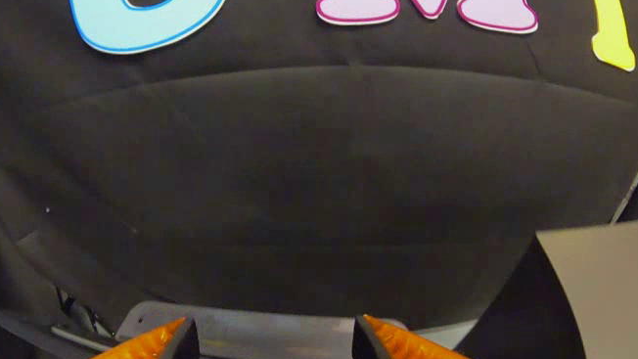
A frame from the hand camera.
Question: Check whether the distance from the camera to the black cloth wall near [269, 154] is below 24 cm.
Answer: nope

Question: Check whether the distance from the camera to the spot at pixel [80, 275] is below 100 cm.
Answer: yep

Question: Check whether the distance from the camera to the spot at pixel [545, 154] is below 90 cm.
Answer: yep

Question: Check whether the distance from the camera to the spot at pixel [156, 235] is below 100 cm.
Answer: yep

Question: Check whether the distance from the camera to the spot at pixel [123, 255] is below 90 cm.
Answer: yep

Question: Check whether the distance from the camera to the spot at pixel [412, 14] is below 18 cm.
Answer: nope

